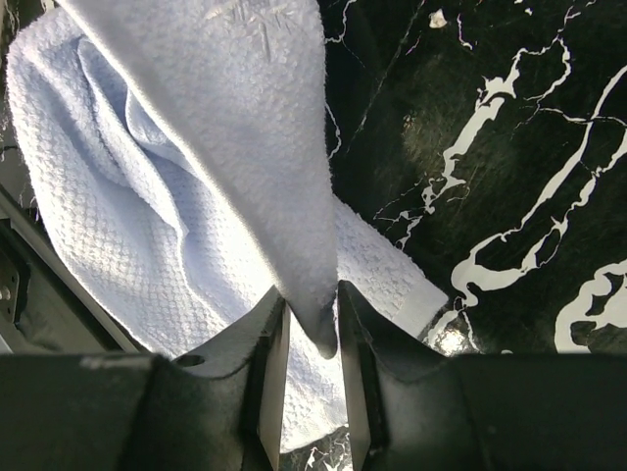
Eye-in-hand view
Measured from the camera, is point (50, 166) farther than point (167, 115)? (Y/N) Y
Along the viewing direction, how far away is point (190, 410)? ~4.7 cm
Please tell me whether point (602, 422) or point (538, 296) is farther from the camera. Point (538, 296)
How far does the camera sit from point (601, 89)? ~12.4 cm
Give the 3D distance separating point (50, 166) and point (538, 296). ~21.8 cm
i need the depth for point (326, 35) ~17.0 cm
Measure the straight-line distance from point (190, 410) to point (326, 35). ~16.8 cm
